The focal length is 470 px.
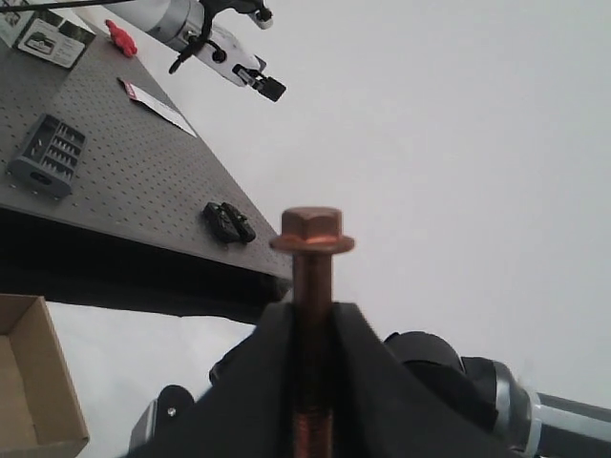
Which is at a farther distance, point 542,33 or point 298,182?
point 298,182

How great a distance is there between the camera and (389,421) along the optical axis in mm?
68

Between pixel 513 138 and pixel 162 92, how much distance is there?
1.016 meters

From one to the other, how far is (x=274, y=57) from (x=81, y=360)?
0.874 m

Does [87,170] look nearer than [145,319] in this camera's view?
No

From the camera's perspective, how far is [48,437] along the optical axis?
367mm

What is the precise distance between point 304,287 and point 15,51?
0.959 m

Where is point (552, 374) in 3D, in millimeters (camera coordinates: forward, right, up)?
(680, 351, -237)

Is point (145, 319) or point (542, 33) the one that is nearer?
point (145, 319)

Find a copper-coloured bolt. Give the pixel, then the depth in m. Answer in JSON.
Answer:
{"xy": [312, 287], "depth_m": 0.103}

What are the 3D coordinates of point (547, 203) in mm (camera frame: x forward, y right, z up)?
(740, 375, 8)

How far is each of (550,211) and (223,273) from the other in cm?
52.1

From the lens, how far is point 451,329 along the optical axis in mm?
782

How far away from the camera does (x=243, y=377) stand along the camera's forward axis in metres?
0.082

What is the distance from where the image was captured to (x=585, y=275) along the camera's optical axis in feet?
2.247

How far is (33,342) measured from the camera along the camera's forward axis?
41.6 centimetres

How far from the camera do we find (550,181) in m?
0.745

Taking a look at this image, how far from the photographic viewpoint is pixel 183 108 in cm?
135.5
